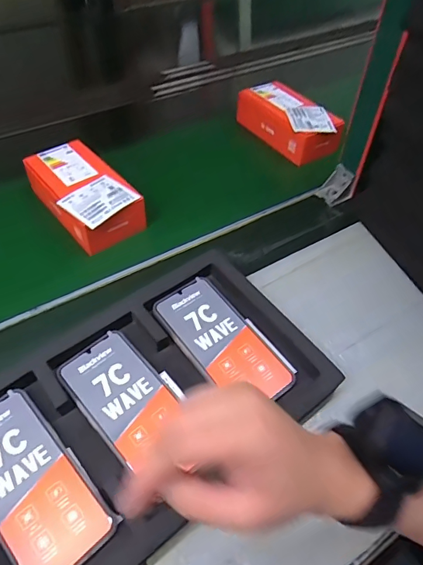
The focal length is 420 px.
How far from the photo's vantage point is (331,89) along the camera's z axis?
124.5cm

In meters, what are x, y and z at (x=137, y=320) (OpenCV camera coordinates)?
(-0.083, 0.042, 0.467)

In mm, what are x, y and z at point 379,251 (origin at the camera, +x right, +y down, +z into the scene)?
(240, -45, 603)

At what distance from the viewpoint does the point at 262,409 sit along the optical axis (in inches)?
9.21

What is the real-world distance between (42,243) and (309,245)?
19.45 inches

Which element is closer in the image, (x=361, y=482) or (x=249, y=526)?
(x=249, y=526)

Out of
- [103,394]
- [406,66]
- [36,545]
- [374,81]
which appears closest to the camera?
[36,545]

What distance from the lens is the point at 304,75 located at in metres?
1.30

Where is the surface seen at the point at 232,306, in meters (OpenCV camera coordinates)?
(0.024, 0.028, 0.495)

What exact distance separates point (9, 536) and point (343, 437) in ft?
0.92

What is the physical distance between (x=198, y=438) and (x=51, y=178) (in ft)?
1.60

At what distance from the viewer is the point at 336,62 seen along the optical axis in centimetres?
119.0

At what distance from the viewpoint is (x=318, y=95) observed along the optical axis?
1301 mm

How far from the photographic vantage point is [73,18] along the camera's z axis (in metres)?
1.37

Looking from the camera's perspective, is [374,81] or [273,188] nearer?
[374,81]

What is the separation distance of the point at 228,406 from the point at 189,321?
0.26 m

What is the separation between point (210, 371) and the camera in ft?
1.46

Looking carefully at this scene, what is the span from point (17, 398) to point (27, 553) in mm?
133

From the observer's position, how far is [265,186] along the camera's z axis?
75.1 centimetres

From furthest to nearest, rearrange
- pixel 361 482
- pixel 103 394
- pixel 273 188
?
pixel 273 188, pixel 103 394, pixel 361 482

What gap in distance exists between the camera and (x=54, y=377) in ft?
1.38

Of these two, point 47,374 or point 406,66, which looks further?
point 406,66

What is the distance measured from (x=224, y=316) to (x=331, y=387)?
0.14m
